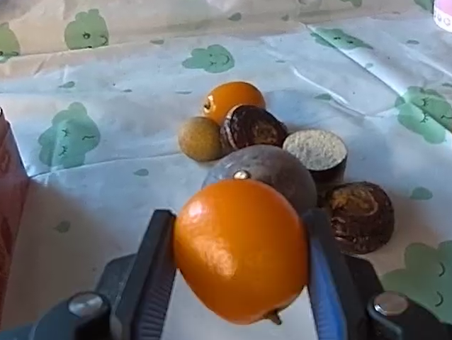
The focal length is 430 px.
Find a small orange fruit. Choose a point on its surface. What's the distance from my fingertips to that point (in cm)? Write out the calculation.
Where the fingertips would meet: at (237, 225), depth ~ 13.1 cm
Small orange fruit: at (236, 236), depth ~ 9.8 cm
Forward = object depth - fingertip depth = 9.8 - 13.1 = -3.3 cm
Right of the fingertips ~ 0.0 cm
Down from the fingertips ~ -0.6 cm
Straight-line distance = sqrt(forward**2 + right**2 + down**2) = sqrt((-3.3)**2 + 0.0**2 + (-0.6)**2) = 3.4 cm
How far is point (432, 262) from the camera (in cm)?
17.1
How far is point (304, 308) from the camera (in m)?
0.16
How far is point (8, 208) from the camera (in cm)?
19.0
